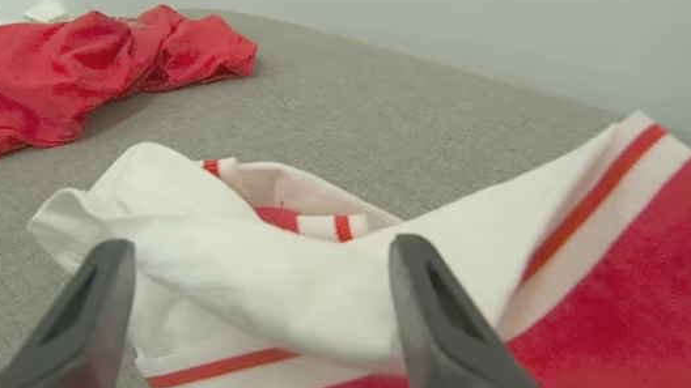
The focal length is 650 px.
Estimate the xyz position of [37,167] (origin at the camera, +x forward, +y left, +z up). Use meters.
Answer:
(0.337, 0.168, 0.015)

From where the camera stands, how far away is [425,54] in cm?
61.0

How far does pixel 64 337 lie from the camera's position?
0.085 m

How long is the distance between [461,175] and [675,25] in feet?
0.887

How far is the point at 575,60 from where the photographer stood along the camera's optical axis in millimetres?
522

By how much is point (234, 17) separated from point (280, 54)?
120 millimetres

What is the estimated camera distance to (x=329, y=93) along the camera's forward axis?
374 millimetres

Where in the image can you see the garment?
[624,335]

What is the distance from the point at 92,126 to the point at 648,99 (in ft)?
1.297

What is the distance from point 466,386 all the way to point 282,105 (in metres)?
0.296

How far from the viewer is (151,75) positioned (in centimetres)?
39.2

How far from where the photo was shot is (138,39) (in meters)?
0.390

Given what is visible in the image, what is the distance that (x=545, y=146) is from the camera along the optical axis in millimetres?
306

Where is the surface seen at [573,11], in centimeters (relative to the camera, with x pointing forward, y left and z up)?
(50.6, -17.0, 13.7)

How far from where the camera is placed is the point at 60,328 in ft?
0.289
